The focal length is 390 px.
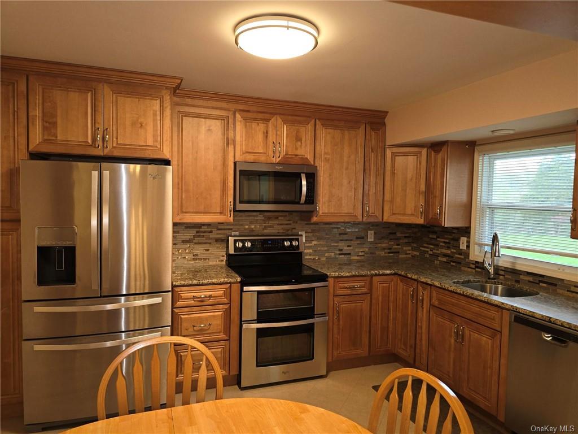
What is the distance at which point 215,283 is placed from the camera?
2939 mm

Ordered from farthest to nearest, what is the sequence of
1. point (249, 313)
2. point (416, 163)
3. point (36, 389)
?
point (416, 163)
point (249, 313)
point (36, 389)

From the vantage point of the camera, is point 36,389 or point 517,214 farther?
point 517,214

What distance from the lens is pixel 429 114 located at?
10.4 ft

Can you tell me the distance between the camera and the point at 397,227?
420 centimetres

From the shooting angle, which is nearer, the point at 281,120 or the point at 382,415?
the point at 382,415

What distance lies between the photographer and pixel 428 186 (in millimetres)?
3545

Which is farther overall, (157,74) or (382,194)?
(382,194)

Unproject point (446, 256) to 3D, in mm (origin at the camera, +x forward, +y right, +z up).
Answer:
(3742, 1502, -379)

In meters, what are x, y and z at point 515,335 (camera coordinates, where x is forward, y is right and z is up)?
(2.36, 1.36, -0.71)

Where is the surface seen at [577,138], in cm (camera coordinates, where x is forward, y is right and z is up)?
(226, 166, 45)

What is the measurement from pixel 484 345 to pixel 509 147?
5.15 ft

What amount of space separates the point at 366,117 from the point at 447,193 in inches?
39.8

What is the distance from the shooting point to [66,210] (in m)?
2.45

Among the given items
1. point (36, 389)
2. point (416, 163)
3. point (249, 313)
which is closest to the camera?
point (36, 389)

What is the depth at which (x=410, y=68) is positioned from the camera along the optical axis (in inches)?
96.0

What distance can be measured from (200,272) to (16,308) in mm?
1232

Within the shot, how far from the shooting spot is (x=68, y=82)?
2.56 metres

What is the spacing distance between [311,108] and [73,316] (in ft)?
7.93

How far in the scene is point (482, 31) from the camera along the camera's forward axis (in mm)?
1871

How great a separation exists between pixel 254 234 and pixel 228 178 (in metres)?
0.64

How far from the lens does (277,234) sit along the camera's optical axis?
12.1 feet

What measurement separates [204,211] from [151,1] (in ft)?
5.79
